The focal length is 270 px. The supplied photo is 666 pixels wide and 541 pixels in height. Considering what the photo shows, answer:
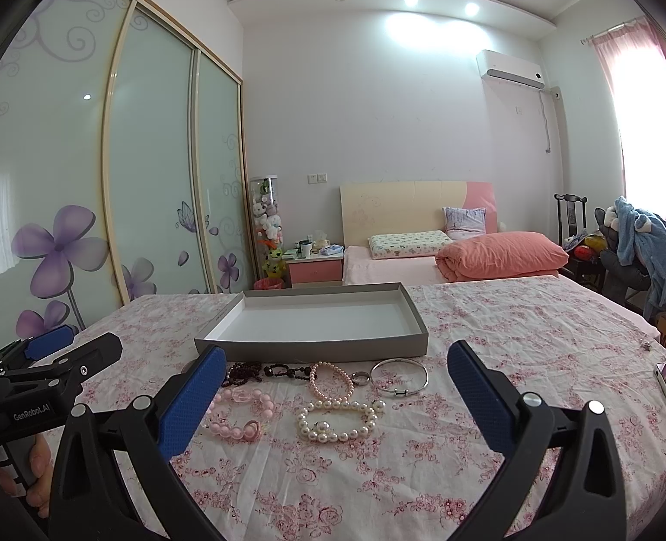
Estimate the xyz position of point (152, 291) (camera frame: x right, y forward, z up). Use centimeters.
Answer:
(-93.7, 115.4, -11.0)

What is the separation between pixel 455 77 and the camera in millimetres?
1961

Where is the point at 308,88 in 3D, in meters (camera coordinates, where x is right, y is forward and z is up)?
(-0.246, 2.121, 1.740)

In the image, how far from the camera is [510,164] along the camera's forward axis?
2154 mm

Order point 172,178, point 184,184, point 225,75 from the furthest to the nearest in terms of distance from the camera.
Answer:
point 225,75, point 184,184, point 172,178

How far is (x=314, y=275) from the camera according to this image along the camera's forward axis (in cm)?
221.9

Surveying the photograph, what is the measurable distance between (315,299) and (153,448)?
0.49 metres

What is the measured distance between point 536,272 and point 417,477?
1.39 metres

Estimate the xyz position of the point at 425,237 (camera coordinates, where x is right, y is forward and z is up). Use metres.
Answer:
(0.772, 2.125, 0.277)

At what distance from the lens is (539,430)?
46mm

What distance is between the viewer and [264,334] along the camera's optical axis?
0.42 metres

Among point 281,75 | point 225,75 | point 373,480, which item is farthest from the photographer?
point 281,75

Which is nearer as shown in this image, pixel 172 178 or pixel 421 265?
pixel 172 178

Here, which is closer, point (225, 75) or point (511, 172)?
point (225, 75)

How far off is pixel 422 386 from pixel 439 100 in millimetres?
2684

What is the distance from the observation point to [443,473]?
157mm

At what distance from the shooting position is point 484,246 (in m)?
1.23

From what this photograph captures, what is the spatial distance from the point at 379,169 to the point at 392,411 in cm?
234.4

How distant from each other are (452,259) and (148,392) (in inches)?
57.25

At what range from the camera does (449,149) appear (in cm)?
218.5

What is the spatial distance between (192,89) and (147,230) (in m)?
1.08

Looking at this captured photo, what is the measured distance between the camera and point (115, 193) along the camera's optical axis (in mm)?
876

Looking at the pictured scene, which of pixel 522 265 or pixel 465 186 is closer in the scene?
pixel 522 265
